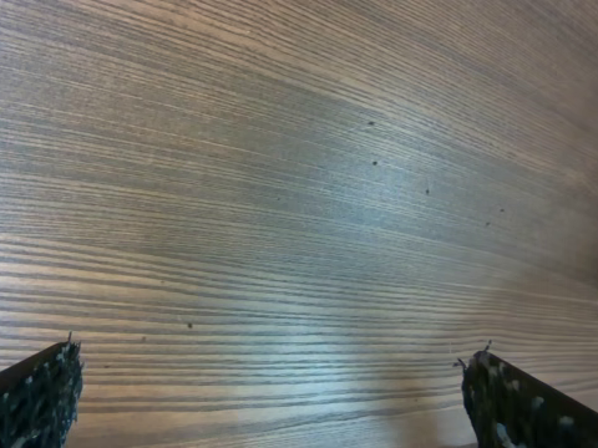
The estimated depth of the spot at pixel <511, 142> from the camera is 348 millimeters.
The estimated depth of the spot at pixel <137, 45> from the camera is 199 millimeters.
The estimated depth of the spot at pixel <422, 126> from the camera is 299 millimeters.
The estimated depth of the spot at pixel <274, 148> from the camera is 252 millimeters.
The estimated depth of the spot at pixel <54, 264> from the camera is 215 millimeters.
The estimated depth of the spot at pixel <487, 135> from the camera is 332 millimeters.
